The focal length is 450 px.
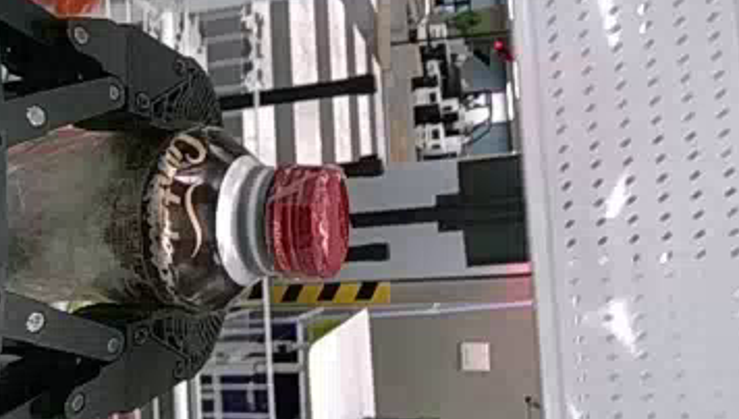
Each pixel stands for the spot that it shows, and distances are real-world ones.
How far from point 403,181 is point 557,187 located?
1.805m

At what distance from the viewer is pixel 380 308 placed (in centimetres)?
192.9

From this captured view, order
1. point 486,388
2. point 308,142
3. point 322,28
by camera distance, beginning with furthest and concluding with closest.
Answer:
point 322,28
point 308,142
point 486,388

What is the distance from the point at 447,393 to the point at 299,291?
2.753 feet

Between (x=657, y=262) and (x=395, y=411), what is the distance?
190.4 centimetres

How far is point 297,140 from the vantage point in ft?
10.632

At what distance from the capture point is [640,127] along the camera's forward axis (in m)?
0.364

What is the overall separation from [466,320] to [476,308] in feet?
0.802

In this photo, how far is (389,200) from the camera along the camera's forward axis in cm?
217.8

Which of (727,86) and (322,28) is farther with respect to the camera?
(322,28)

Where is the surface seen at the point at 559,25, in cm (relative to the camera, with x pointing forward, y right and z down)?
(38.2, 16.3, -15.8)

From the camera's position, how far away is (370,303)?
208.4 cm

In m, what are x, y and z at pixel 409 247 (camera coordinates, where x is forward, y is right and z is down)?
(2.122, 0.192, 0.182)

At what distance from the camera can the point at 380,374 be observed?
6.788ft

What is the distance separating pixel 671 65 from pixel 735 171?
0.100m

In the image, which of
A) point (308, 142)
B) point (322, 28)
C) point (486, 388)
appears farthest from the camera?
point (322, 28)

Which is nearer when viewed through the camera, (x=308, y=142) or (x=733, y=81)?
(x=733, y=81)

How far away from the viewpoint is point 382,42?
6.665 m

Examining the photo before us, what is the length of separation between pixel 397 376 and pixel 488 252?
3.173 feet

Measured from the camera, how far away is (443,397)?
199.1 cm

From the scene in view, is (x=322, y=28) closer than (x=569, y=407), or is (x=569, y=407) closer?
(x=569, y=407)

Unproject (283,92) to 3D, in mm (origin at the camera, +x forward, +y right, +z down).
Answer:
(1723, -325, -445)

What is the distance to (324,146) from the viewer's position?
12.529 ft
